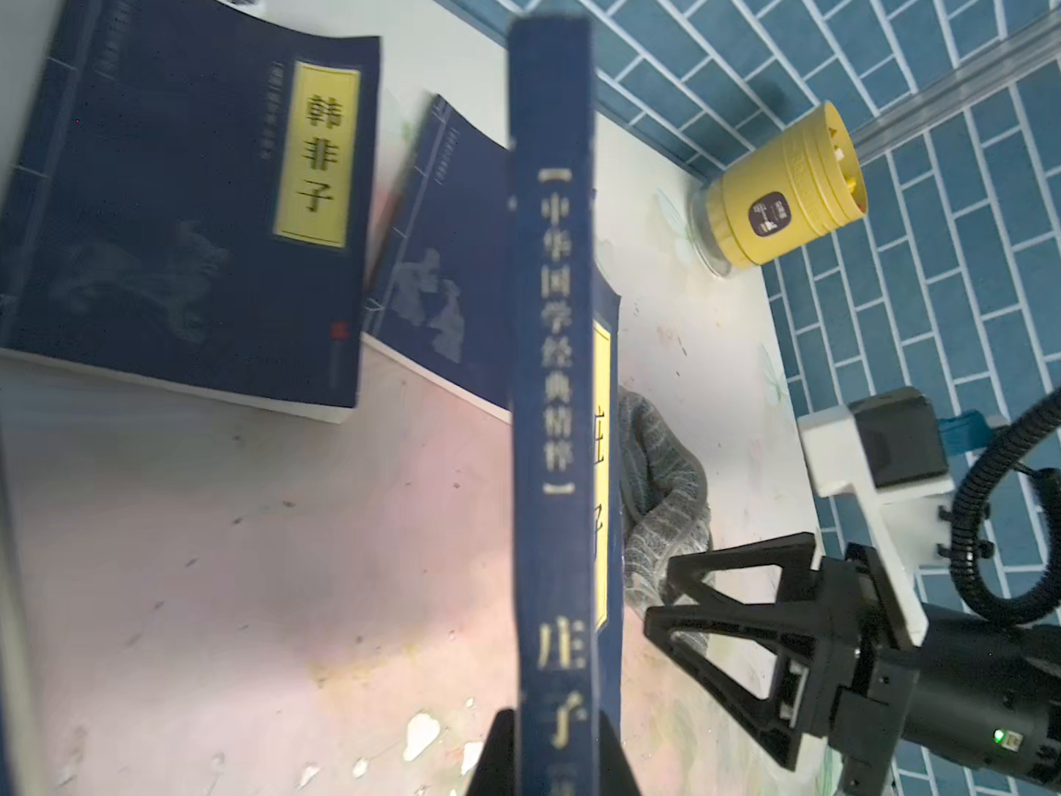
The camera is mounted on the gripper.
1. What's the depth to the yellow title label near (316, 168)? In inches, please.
9.5 inches.
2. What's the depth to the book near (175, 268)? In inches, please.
8.2 inches.
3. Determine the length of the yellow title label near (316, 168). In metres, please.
0.088 metres.
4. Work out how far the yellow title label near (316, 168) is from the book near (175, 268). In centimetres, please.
8.0 centimetres.
